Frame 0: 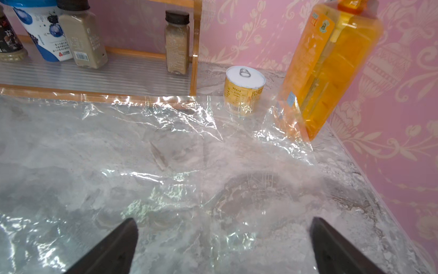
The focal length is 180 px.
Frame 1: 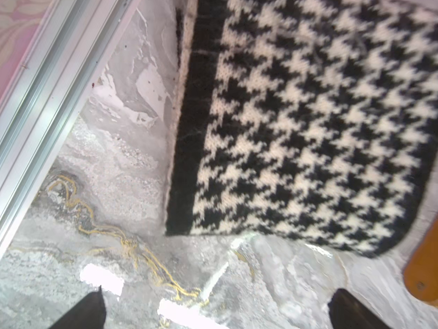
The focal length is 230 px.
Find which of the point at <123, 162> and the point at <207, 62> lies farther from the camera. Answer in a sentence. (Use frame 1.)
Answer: Of the point at <123, 162> and the point at <207, 62>, the more distant from the viewpoint is the point at <123, 162>.
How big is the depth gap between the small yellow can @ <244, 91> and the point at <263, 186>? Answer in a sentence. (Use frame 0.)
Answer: Depth-wise, the small yellow can @ <244, 91> exceeds the point at <263, 186> by 6.3cm.
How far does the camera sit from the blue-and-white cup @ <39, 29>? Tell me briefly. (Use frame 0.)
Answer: The blue-and-white cup @ <39, 29> is at a depth of 29.4cm.
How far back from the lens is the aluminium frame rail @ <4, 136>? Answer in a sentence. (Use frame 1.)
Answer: By my estimate, the aluminium frame rail @ <4, 136> is 17.3cm from the camera.
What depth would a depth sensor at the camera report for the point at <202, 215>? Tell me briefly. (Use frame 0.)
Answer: From the lens, the point at <202, 215> is about 21.0cm away.
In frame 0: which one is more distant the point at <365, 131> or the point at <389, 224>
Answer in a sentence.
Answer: Between the point at <365, 131> and the point at <389, 224>, the greater distance from the camera belongs to the point at <365, 131>.
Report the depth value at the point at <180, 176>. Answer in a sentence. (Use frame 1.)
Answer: The picture puts the point at <180, 176> at a depth of 14.3cm.
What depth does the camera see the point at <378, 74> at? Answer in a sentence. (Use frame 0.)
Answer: The distance between the lens and the point at <378, 74> is 32.9cm.
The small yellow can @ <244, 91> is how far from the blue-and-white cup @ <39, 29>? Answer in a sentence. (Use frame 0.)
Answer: The vector from the blue-and-white cup @ <39, 29> to the small yellow can @ <244, 91> has a length of 35.7cm.
